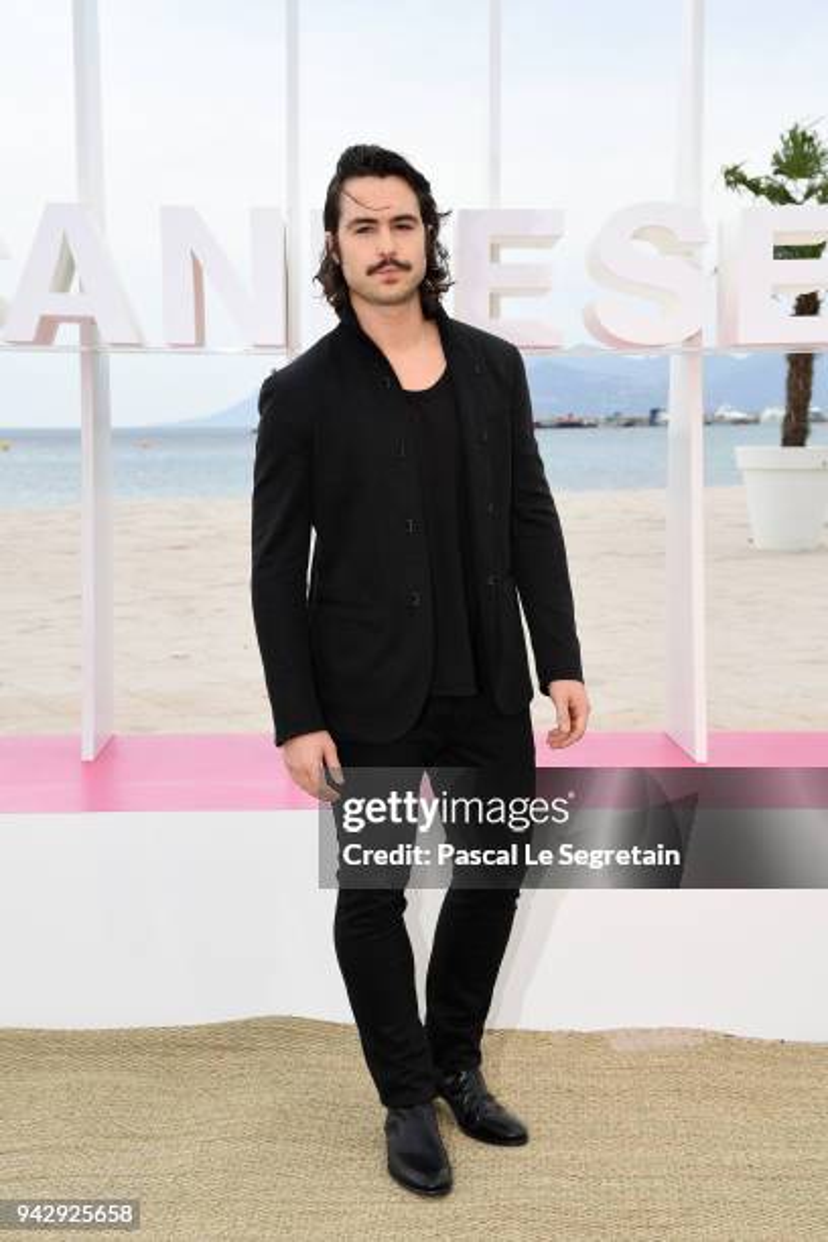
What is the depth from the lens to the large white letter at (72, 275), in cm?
274.2
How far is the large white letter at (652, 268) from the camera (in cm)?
281.2
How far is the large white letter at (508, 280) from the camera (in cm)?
281.6
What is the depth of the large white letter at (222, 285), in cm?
278.1
